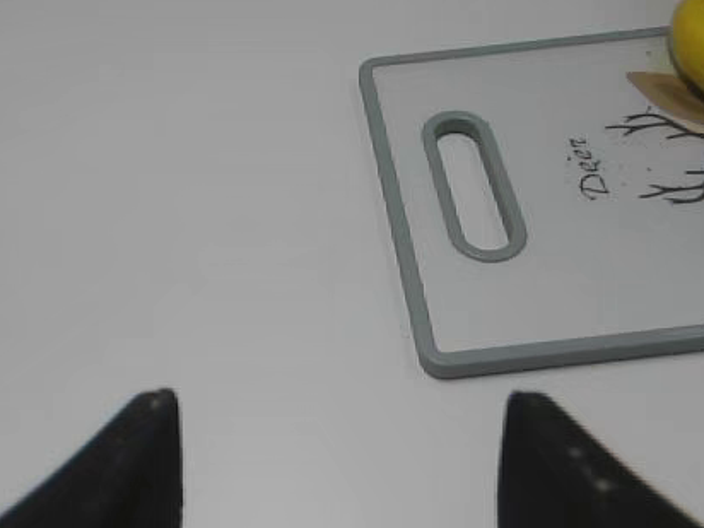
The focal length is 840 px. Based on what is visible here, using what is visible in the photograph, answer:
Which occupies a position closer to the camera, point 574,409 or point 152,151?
point 574,409

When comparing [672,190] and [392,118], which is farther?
[392,118]

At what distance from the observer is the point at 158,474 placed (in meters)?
0.105

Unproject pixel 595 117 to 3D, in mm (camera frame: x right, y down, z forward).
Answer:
(138, -83, 479)

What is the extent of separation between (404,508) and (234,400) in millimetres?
88

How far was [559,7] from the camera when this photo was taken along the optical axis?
0.552 metres

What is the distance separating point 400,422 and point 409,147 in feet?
0.540

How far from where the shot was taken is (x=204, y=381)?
385mm

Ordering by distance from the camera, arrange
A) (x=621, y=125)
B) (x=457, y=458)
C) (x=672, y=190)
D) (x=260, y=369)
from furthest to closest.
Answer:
(x=621, y=125)
(x=672, y=190)
(x=260, y=369)
(x=457, y=458)

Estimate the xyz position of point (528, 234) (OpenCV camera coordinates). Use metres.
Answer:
(0.089, -0.015, 0.427)

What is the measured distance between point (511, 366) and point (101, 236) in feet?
0.719

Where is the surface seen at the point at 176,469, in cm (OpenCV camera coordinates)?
(-2.4, 2.8, 11.7)

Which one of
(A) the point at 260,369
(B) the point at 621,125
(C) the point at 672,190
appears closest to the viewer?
(A) the point at 260,369

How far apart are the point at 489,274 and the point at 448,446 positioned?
0.091 meters

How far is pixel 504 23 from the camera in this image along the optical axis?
1.781ft

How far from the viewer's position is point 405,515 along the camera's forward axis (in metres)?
0.347

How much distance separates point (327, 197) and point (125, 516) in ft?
1.198

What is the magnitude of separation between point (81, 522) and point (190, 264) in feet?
1.142

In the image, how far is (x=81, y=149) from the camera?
47.8 cm

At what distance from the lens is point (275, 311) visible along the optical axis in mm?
408

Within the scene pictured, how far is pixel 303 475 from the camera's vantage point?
35.8cm

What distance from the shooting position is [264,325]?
0.404 m

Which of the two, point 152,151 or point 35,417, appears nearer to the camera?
point 35,417
